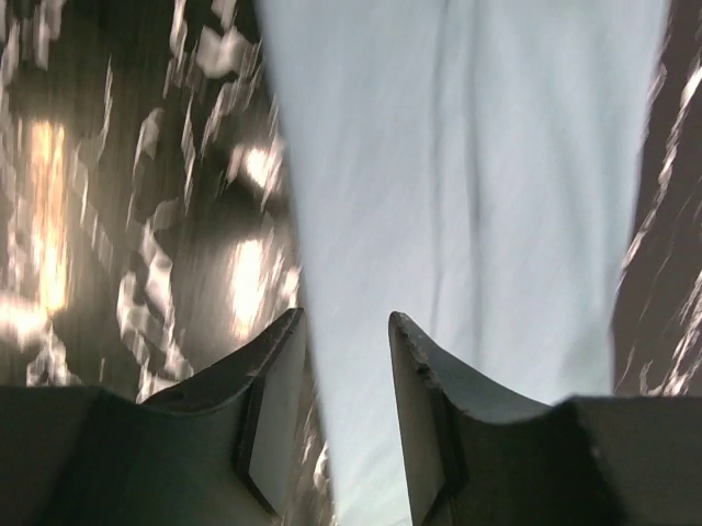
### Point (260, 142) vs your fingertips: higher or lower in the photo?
Higher

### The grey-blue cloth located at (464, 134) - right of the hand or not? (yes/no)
Yes

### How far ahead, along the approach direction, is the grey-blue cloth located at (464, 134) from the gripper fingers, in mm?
129 mm

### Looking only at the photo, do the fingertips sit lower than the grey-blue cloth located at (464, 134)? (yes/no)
Yes

